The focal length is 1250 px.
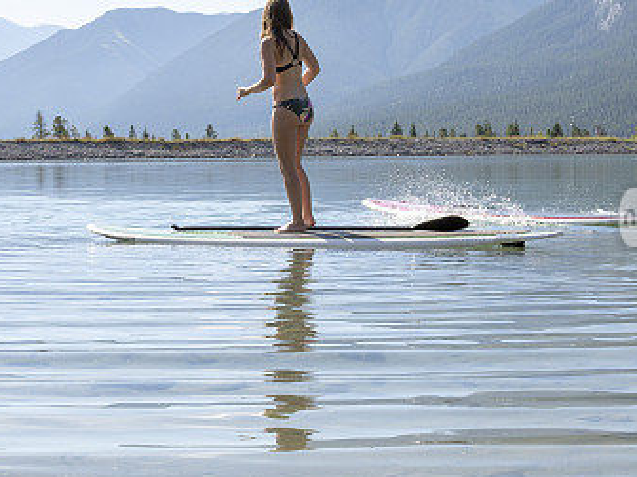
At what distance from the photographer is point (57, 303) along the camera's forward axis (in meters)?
10.3

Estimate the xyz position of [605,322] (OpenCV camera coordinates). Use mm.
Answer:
(2061, 601, 9049)

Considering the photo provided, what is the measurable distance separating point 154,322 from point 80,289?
7.26ft

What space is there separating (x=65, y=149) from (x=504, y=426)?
2583 inches

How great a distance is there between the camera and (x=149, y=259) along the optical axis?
557 inches

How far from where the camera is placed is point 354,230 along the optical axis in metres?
15.5

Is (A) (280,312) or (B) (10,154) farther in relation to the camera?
(B) (10,154)

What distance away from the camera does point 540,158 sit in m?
68.9

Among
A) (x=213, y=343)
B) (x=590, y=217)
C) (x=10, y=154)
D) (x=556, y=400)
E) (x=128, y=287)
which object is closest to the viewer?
(x=556, y=400)

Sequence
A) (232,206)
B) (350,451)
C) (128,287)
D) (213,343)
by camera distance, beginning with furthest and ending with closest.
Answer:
(232,206)
(128,287)
(213,343)
(350,451)

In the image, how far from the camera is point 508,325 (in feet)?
29.1

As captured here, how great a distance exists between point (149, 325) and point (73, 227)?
10441 millimetres

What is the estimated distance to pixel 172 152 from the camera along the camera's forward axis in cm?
7101

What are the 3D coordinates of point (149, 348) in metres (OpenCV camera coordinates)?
(-1.08, 0.70, 7.96)

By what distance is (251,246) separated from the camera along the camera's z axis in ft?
50.5

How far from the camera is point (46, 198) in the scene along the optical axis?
28.0 metres

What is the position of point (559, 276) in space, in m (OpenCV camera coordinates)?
(2.32, 0.37, 12.10)

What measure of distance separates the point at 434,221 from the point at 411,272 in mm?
3318

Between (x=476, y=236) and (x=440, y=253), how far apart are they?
594mm

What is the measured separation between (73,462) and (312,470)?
0.99 meters

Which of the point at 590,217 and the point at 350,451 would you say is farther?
the point at 590,217

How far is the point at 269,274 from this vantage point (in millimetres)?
12397

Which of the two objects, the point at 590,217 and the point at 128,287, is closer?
the point at 128,287
